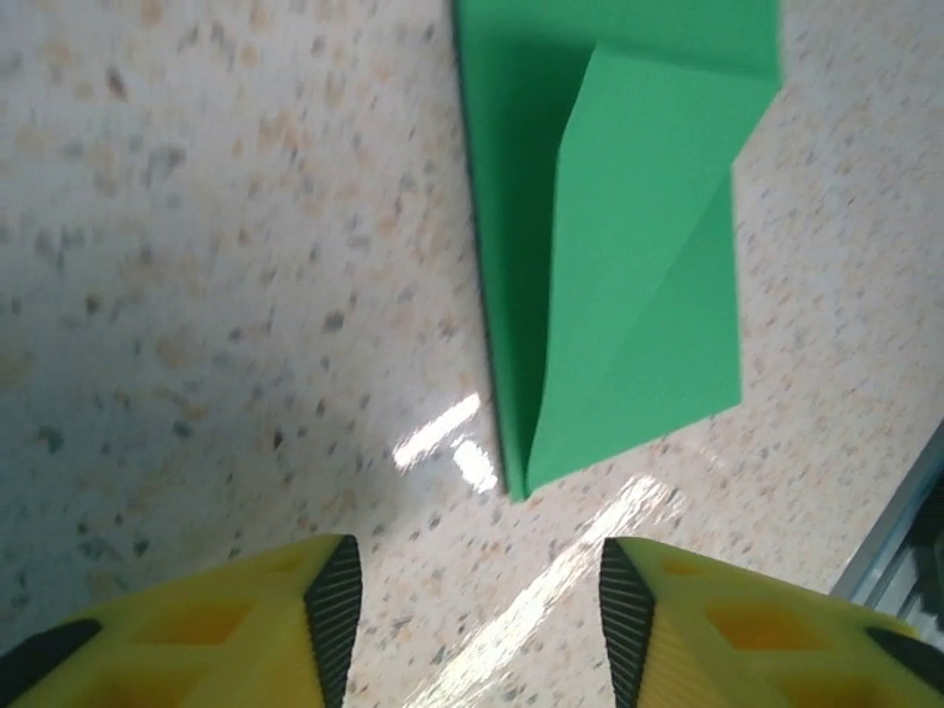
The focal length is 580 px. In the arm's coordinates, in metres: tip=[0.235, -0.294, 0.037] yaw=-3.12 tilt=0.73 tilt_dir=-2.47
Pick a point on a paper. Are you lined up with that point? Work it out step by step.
Paper: pixel (634, 251)
Going straight down, the gripper lands at: (402, 517)
Offset right in the picture: about 0.047 m
Offset up in the picture: about 0.054 m
Picture right, in the arm's axes = (cos(yaw), sin(yaw)) = (cos(-3.12), sin(-3.12)) = (-1.000, -0.022)
Picture up, in the arm's axes = (-sin(yaw), cos(yaw)) = (0.022, -1.000)
Move = offset right * picture right + offset up * picture up = 0.047 * (-1.000, -0.022) + 0.054 * (0.022, -1.000) = (-0.046, -0.055) m
New position = tip + move = (0.235, -0.294) + (-0.046, -0.055) = (0.189, -0.349) m
Distance to move = sqrt((-0.046)^2 + (-0.055)^2) = 0.072 m
Lined up (within 0.02 m)? 0.072 >= 0.02, so no
